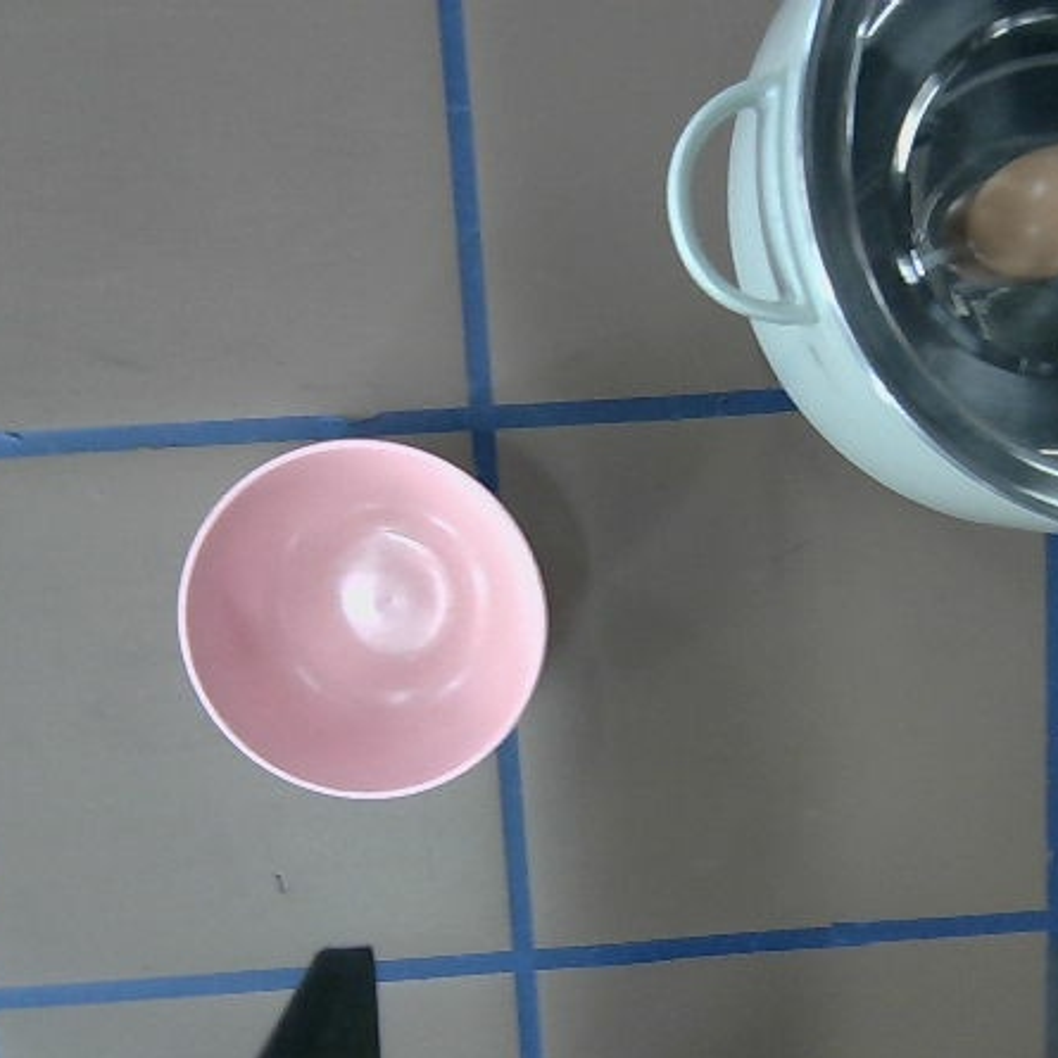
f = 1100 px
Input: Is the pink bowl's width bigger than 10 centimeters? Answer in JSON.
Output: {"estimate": true}
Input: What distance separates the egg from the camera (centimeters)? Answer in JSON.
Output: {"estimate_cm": 37.6}
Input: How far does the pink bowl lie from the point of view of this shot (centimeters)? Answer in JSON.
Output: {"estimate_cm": 44.8}
